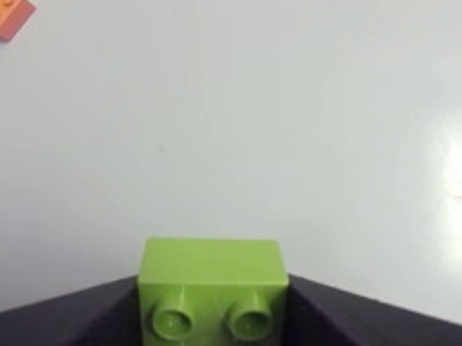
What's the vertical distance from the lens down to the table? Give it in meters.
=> 0.256
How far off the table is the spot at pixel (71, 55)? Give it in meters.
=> 0.000
